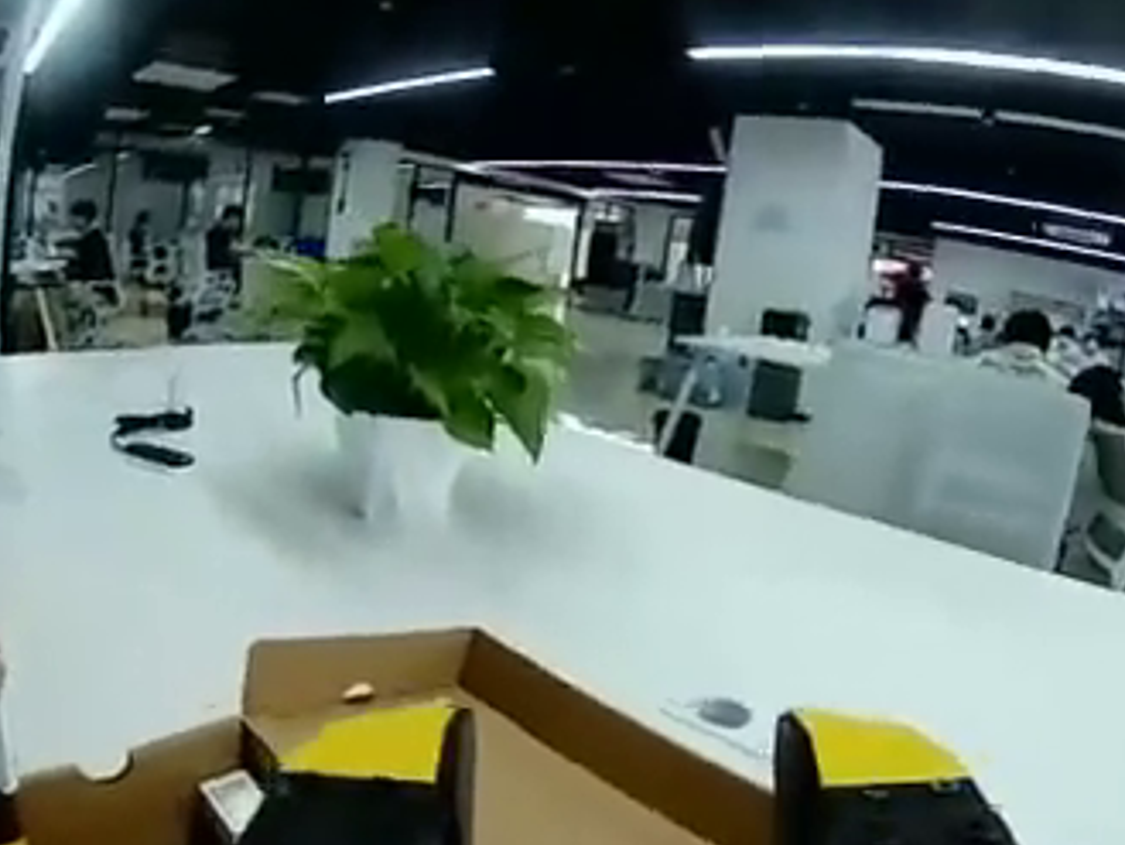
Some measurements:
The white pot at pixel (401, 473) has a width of 12.4 centimetres.
